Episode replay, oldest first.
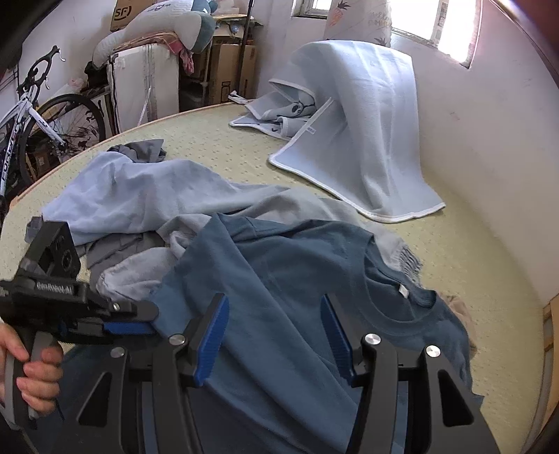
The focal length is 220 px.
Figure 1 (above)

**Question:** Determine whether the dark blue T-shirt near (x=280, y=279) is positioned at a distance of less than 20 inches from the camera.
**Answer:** Yes.

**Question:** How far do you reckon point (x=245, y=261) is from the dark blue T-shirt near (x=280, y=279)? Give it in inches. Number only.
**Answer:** 2

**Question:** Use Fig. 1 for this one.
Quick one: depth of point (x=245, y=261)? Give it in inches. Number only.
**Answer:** 10

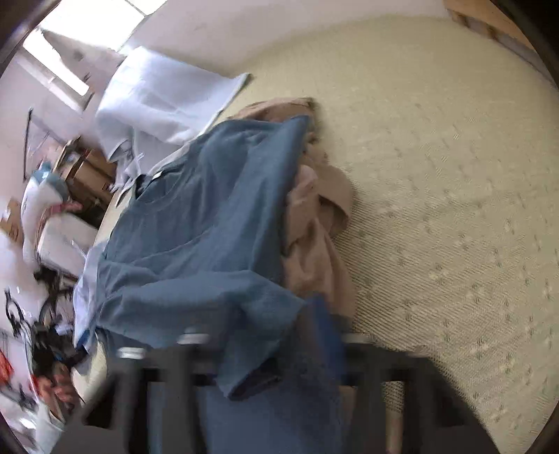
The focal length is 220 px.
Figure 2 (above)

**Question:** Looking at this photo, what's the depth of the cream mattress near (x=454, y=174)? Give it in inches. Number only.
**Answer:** 6

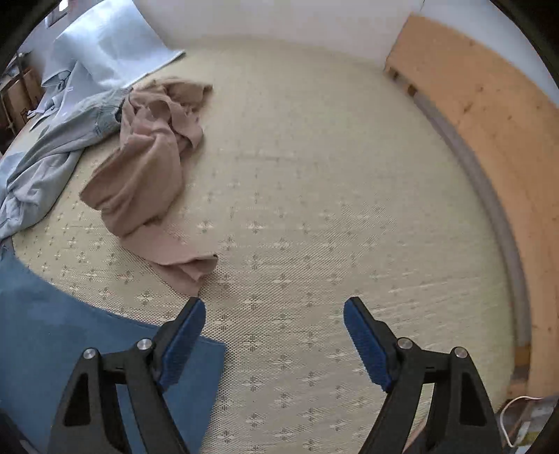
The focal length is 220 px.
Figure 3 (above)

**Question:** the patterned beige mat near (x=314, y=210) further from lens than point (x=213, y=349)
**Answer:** Yes.

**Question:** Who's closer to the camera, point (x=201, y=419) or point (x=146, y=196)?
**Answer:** point (x=201, y=419)

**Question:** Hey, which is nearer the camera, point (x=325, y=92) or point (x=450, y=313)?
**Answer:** point (x=450, y=313)

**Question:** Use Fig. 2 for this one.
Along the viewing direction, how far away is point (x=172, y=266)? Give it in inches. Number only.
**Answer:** 11

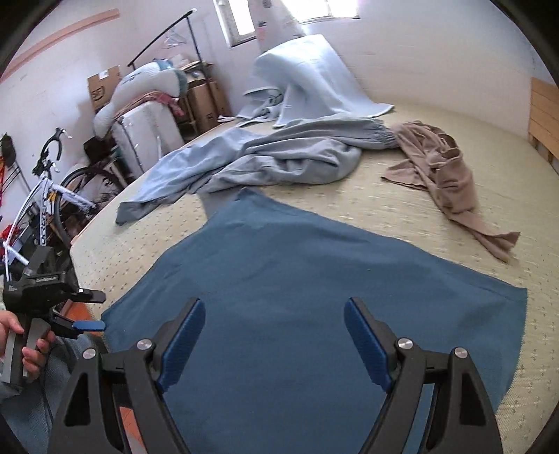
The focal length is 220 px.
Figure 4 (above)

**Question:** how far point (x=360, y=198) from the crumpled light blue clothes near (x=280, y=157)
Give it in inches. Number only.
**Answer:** 8

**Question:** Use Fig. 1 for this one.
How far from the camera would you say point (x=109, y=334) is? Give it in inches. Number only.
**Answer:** 7

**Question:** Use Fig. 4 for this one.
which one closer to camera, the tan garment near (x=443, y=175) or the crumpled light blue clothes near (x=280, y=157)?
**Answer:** tan garment

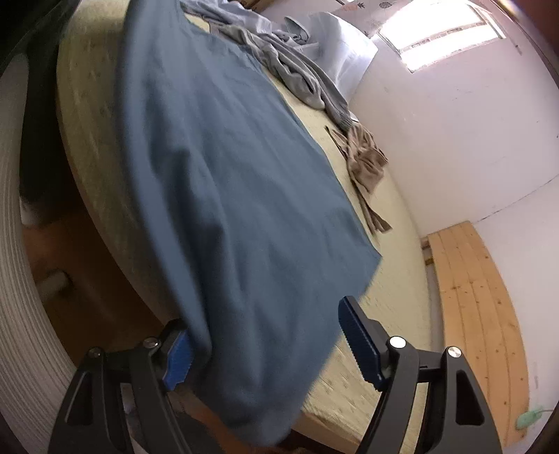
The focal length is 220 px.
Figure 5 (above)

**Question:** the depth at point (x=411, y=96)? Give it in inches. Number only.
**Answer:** 37

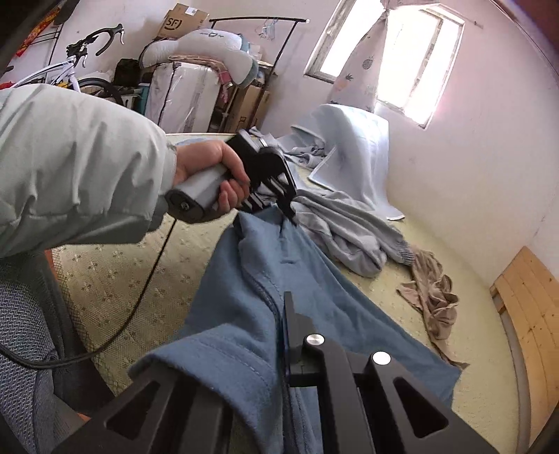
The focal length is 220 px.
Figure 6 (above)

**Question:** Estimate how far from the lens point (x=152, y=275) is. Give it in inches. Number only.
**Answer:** 10

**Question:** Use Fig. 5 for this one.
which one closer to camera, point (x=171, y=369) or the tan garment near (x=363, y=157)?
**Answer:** point (x=171, y=369)

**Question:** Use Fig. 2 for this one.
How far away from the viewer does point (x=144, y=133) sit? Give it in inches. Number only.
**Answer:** 26

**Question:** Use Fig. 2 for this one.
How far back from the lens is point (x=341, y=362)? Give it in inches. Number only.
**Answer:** 3

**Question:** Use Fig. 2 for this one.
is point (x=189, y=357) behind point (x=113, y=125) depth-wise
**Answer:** No.

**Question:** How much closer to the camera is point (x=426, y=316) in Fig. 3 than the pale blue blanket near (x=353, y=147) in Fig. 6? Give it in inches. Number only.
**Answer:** 26

